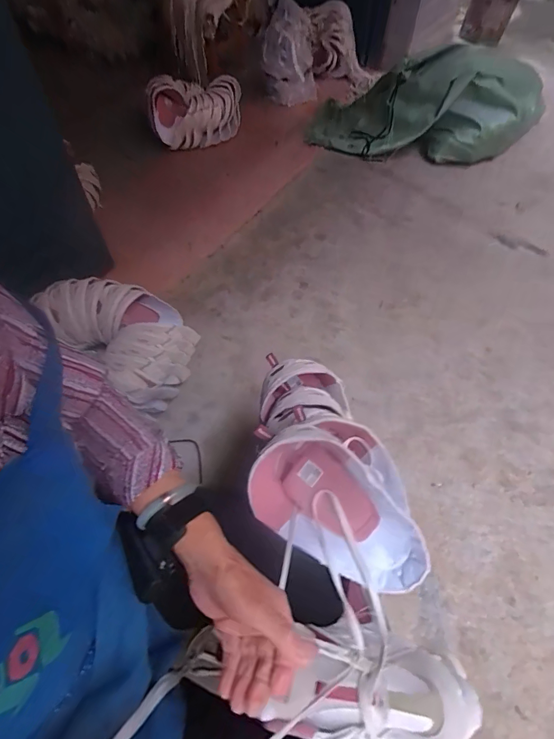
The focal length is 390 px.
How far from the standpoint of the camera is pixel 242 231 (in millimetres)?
1381

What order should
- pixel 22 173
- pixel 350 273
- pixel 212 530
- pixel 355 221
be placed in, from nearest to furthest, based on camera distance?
pixel 212 530, pixel 22 173, pixel 350 273, pixel 355 221

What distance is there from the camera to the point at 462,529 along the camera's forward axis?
84.4cm

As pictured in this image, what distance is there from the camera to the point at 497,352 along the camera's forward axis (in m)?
1.133

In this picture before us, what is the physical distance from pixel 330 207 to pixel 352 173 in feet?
0.781

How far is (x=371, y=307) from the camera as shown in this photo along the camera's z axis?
118.0 cm

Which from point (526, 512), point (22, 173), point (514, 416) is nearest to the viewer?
point (22, 173)

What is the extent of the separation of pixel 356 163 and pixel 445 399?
3.606 ft

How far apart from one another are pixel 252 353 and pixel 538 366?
82.4 cm

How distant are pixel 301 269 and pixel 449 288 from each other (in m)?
0.474

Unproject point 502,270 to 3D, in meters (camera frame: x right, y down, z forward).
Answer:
(0.751, -0.328, 1.289)

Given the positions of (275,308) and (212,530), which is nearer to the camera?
(212,530)

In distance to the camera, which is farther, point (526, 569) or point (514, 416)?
point (514, 416)

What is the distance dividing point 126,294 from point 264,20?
211.5cm

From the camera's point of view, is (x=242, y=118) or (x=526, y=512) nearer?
(x=526, y=512)

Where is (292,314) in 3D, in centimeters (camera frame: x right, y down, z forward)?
(4.6, -16.4, 115.2)

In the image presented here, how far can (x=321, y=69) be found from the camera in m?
1.856

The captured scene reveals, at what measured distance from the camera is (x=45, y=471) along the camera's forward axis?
0.255m

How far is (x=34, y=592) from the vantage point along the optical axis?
11.02 inches

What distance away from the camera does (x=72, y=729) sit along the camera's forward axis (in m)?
0.347

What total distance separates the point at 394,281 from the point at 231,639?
1121 millimetres

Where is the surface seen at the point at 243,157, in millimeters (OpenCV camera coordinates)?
(-146, -922, 1681)

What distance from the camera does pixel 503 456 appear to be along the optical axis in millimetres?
953
